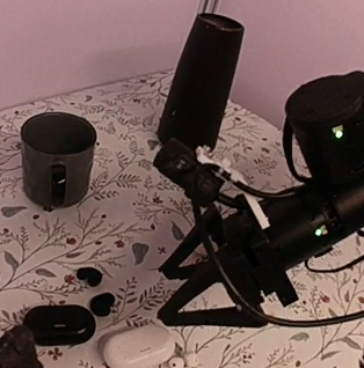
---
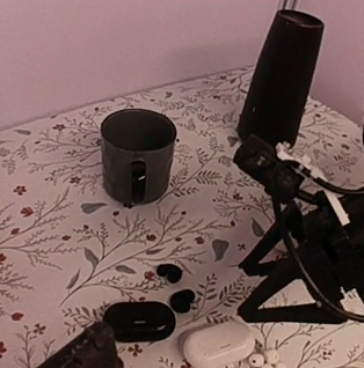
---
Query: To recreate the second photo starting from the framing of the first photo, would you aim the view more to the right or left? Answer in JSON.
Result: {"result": "left"}
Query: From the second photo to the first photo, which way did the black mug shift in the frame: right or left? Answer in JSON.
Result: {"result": "left"}
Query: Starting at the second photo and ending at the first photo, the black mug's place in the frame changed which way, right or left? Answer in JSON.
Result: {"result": "left"}
